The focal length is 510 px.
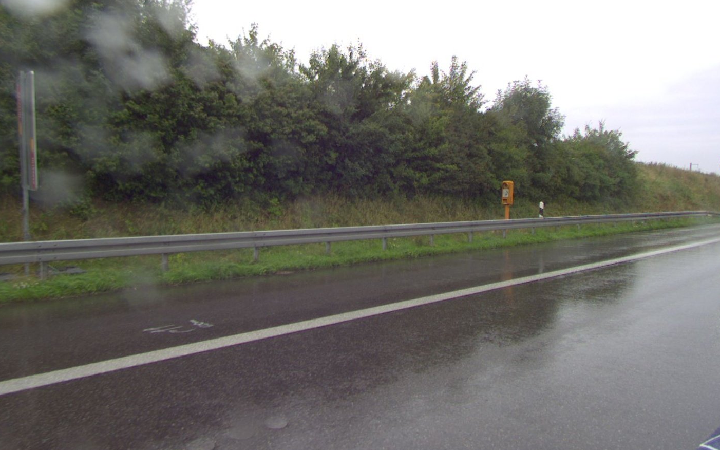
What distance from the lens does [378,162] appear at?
1951 centimetres

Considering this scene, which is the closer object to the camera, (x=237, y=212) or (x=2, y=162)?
(x=2, y=162)

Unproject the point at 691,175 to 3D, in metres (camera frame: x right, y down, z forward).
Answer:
(35.58, -5.30, 58.88)

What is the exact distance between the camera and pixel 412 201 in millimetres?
20379

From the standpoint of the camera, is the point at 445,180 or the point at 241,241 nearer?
the point at 241,241

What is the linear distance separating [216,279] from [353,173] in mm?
9030

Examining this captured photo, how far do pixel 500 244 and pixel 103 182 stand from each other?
456 inches

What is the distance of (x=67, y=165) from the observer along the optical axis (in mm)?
11794

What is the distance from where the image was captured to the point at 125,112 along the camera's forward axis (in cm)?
1161

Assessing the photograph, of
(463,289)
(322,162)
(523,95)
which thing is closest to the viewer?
(322,162)

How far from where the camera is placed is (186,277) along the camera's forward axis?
877 centimetres

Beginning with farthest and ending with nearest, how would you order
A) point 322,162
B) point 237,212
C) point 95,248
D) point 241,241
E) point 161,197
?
1. point 322,162
2. point 237,212
3. point 161,197
4. point 241,241
5. point 95,248

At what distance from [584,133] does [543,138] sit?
12.1 m

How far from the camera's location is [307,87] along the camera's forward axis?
57.1 ft

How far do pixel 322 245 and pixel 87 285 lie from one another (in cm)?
574

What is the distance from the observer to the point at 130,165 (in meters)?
12.0

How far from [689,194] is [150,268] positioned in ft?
168

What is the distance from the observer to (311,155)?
643 inches

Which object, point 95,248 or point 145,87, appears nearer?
point 95,248

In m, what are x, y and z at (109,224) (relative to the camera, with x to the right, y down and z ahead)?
(-6.05, 0.01, 11.79)

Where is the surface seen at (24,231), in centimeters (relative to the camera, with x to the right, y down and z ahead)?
(-612, 13, 876)

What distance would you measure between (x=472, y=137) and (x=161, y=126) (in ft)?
49.8

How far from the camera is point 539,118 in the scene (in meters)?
27.0
